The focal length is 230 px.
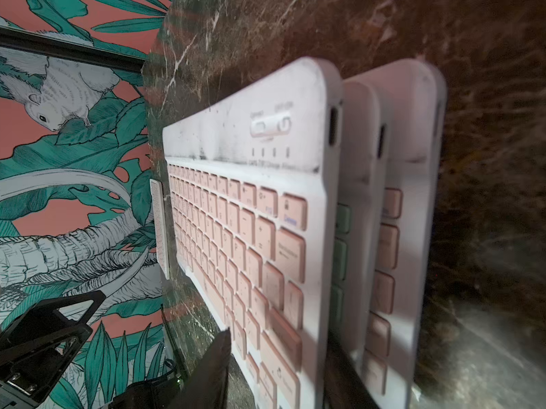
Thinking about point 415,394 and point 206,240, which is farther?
point 206,240

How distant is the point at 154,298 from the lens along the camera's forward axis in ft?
2.55

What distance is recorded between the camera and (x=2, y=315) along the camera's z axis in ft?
1.85

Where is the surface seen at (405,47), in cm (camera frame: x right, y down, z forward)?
(5.7, -6.3, 10.1)

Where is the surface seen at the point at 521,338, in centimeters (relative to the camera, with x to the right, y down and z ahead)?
(8.6, 4.3, 7.9)

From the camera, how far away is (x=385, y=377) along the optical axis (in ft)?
0.29

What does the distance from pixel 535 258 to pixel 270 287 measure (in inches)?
3.57

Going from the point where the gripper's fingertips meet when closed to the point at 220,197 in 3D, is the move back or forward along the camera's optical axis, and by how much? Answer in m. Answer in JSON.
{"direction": "forward", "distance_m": 0.044}

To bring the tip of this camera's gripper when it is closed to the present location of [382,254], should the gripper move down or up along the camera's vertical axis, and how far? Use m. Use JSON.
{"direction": "up", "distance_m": 0.036}

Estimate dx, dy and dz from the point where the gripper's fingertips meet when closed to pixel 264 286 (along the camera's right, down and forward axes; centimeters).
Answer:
(-0.4, -1.9, 0.6)

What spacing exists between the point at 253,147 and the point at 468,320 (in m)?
0.11

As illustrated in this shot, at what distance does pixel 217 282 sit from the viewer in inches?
6.29

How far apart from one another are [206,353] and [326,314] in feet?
0.14

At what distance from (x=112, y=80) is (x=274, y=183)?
77.5 centimetres

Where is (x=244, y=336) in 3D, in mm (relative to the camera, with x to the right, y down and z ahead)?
(-16, 68, 125)

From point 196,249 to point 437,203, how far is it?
17.8 centimetres

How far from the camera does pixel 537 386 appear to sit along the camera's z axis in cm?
7.7

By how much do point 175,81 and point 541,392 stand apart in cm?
46.7

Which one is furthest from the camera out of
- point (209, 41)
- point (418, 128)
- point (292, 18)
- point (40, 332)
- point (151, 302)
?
point (151, 302)

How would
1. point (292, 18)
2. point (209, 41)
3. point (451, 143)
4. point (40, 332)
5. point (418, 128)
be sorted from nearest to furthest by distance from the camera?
1. point (418, 128)
2. point (451, 143)
3. point (292, 18)
4. point (209, 41)
5. point (40, 332)

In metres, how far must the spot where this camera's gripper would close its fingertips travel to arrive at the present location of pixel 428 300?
0.07

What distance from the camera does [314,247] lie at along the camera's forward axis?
0.07m

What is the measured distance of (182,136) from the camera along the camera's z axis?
0.649 ft

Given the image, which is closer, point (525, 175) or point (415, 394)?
point (525, 175)

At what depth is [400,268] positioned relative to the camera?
0.08m

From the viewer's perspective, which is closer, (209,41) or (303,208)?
(303,208)

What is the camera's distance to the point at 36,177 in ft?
1.88
